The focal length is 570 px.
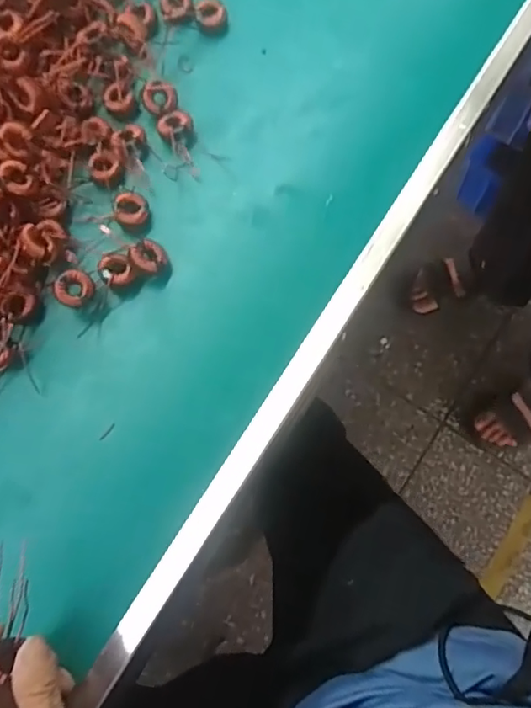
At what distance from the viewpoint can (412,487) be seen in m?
1.074

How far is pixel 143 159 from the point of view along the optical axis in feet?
1.545

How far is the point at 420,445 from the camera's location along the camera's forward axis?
1093mm

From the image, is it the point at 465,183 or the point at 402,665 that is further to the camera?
the point at 465,183

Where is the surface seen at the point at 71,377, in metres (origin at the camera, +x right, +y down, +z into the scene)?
(-0.142, 0.018, 0.426)

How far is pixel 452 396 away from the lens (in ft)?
3.704

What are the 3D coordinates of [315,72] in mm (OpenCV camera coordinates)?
(42, -231, 484)

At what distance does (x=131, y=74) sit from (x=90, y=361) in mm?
235

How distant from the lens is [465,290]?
3.672 ft

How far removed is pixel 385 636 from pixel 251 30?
1.730 ft

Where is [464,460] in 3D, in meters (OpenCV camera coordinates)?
(0.385, 0.207, 1.078)

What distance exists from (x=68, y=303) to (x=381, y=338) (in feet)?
2.689

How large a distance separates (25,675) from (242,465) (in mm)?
176

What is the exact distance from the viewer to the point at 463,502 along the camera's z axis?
3.467 feet

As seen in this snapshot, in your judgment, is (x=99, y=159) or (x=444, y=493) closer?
(x=99, y=159)

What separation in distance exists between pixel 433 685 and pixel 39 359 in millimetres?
399

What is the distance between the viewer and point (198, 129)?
47.1cm

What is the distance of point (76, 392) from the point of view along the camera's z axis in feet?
1.392

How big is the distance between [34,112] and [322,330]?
27.0cm

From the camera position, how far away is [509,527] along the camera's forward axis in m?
1.037

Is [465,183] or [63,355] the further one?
[465,183]
